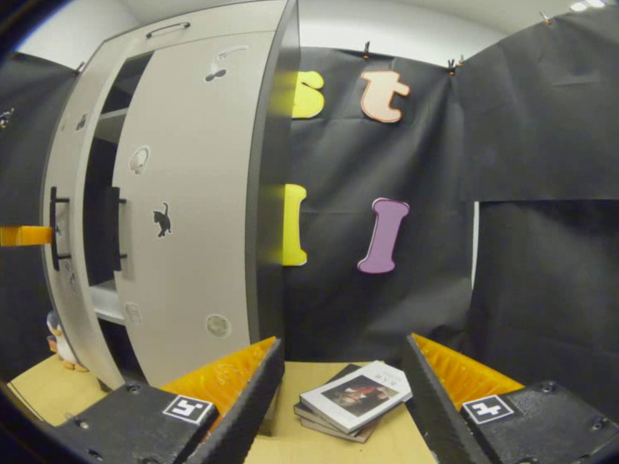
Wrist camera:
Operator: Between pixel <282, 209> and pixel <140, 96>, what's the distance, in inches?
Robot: 18.0 inches
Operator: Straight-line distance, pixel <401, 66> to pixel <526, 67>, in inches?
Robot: 20.8 inches
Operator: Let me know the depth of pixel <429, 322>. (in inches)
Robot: 34.3 inches
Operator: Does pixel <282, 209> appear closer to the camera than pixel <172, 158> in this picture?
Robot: nope
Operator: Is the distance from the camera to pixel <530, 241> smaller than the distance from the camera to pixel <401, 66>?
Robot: yep
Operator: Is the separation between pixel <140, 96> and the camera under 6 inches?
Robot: nope
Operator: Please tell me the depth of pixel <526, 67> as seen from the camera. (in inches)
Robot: 16.6 inches
